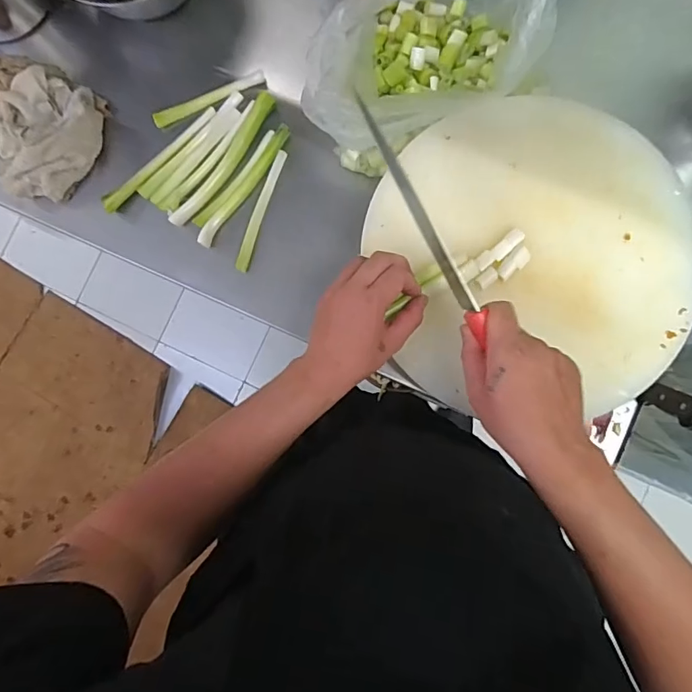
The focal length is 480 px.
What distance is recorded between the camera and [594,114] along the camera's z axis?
20.15 inches

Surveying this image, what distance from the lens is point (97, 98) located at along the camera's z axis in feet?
2.124

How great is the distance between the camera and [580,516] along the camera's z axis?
0.379 m

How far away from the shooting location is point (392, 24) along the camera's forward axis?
23.89 inches

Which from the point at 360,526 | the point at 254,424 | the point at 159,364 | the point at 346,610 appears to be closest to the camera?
the point at 346,610

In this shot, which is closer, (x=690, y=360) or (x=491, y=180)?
(x=491, y=180)

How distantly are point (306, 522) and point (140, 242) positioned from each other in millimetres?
474

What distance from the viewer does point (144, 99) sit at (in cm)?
72.8

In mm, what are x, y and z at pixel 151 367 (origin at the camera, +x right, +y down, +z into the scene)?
(-616, 62, 1536)

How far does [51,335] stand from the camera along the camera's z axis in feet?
5.056

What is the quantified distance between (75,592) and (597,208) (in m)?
0.570

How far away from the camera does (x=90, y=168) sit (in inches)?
25.70

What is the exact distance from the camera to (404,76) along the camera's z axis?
1.955 ft

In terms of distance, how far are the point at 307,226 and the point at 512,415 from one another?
1.349ft

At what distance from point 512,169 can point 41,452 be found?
163.8 cm

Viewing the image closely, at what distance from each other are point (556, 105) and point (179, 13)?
0.544m

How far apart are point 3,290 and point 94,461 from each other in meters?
0.619

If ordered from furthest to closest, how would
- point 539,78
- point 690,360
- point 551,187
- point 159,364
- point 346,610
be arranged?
point 159,364, point 690,360, point 539,78, point 551,187, point 346,610

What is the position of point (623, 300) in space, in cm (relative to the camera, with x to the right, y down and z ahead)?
(29.9, -5.1, 52.2)

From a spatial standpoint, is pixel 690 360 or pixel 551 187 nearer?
pixel 551 187

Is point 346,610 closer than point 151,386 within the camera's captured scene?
Yes

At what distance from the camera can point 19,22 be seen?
66.9 centimetres

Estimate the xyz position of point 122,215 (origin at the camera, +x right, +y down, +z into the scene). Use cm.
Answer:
(-30.6, -18.0, 64.3)
